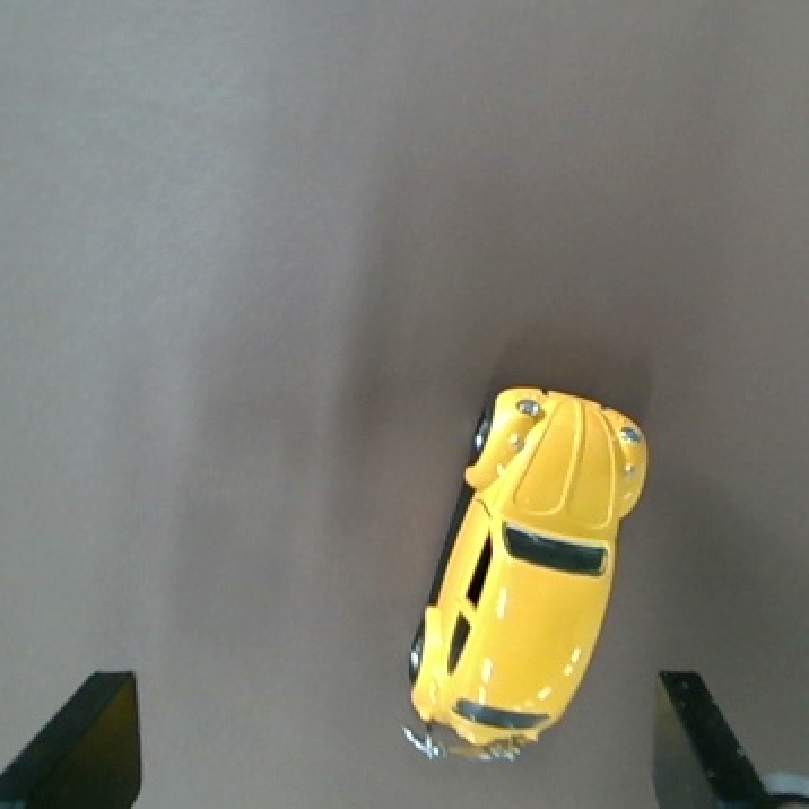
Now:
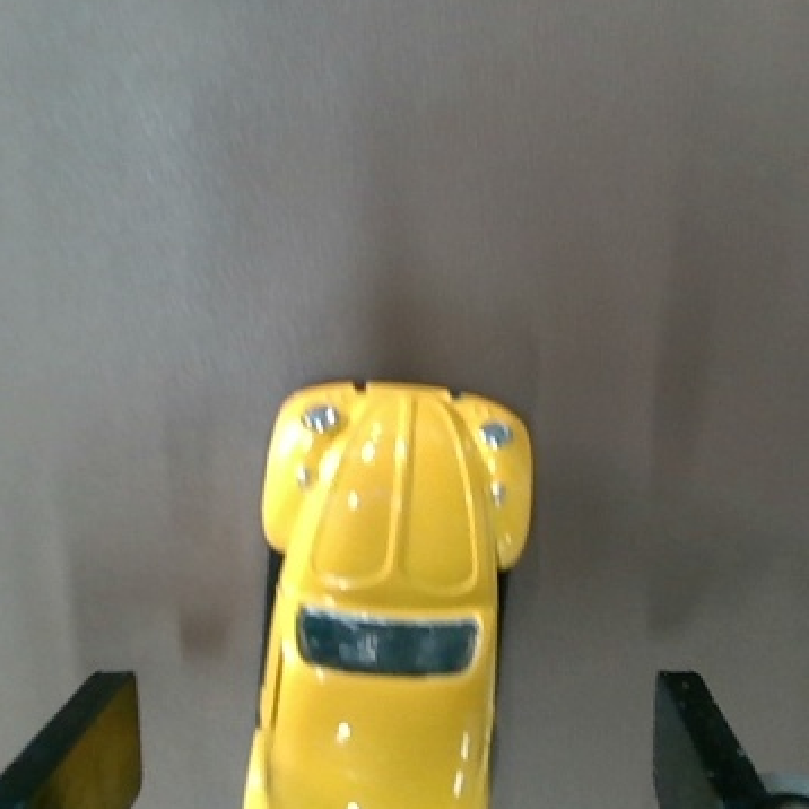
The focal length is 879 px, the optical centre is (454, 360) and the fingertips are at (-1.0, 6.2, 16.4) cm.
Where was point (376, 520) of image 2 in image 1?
[557, 476]
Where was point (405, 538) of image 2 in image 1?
[572, 491]
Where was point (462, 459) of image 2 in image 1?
[611, 447]
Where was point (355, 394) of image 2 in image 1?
[544, 396]
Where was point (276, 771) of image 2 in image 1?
[473, 620]
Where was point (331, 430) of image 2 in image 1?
[535, 416]
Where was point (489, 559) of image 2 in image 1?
[617, 511]
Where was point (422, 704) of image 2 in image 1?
[570, 588]
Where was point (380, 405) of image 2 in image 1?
[563, 405]
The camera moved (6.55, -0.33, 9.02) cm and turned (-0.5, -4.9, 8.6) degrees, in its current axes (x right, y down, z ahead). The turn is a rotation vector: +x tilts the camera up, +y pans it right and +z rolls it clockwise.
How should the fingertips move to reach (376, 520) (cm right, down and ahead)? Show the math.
Same point in image 1: (557, 476)
Lens distortion: small
Corrected for the turn = (557, 476) rotated by (0.5, 4.9, -8.6) degrees = (650, 447)
Parallax in x = 650 - 376 = 274 px
Pixels from centre = 650 - 454 = 196 px
Depth = (focal length * move right - pixels from centre * move ahead) / parallax = (879 * 6.55 - 196 * 9.02) / 274 = (5757.45 - 1767.92) / 274 = 3989.53 / 274 = 14.6 cm
Right of the camera = (x - centre x) * depth / focal length = (376 - 454) * 14.6 / 879 = -1.3 cm
Down from the camera = (y - centre y) * depth / focal length = (520 - 360) * 14.6 / 879 = 2.7 cm
Offset = (right, down, depth) - fingertips = (-1.3, 2.7, 14.6) - (-1.0, 6.2, 16.4) = (-0.3, -3.5, -1.8) cm
Between the fingers? no
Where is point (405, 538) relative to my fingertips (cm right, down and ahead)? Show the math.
Same point in image 1: (572, 491)
Lens distortion: small
Corrected for the turn = (572, 491) rotated by (0.5, 4.9, -8.6) degrees = (667, 460)
Parallax in x = 667 - 405 = 262 px
Pixels from centre = 667 - 454 = 213 px
Depth = (focal length * move right - pixels from centre * move ahead) / parallax = (879 * 6.55 - 213 * 9.02) / 262 = (5757.45 - 1921.26) / 262 = 3836.19 / 262 = 14.6 cm
Right of the camera = (x - centre x) * depth / focal length = (405 - 454) * 14.6 / 879 = -0.8 cm
Down from the camera = (y - centre y) * depth / focal length = (538 - 360) * 14.6 / 879 = 3.0 cm
Offset = (right, down, depth) - fingertips = (-0.8, 3.0, 14.6) - (-1.0, 6.2, 16.4) = (0.2, -3.2, -1.8) cm
Between the fingers? no
